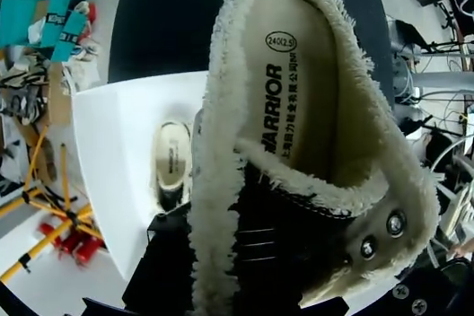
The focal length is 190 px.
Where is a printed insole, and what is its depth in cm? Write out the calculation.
Position in the image: (173, 140)
Opposite edges: (172, 122), (172, 188)
Size in pixels = 188 - 122 = 66 px
Actual size: about 11.3 cm
Distance = focal length * actual size / size in pixels = 190 * 11.3 / 66 = 32.5 cm
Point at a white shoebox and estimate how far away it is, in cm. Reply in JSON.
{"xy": [118, 118], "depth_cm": 35.9}
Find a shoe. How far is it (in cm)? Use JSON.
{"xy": [321, 122], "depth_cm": 11.6}
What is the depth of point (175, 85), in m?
0.343
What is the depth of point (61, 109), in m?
1.116
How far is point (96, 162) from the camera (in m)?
0.294
